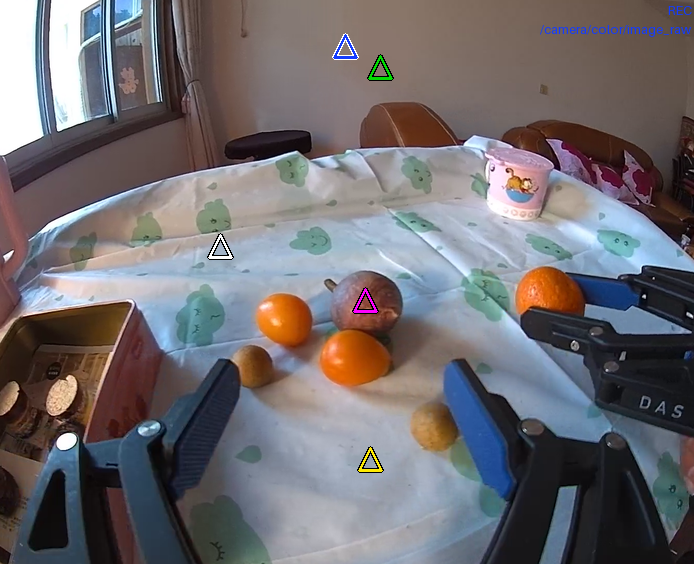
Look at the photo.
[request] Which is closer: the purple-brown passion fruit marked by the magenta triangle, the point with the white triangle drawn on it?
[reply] the purple-brown passion fruit marked by the magenta triangle
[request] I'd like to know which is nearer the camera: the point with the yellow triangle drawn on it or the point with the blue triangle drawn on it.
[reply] the point with the yellow triangle drawn on it
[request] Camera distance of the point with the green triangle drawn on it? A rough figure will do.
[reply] 199 cm
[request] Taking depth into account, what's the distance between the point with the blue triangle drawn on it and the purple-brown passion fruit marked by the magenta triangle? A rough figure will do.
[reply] 246 cm
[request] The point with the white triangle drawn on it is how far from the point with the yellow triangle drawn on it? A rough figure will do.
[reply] 27 cm
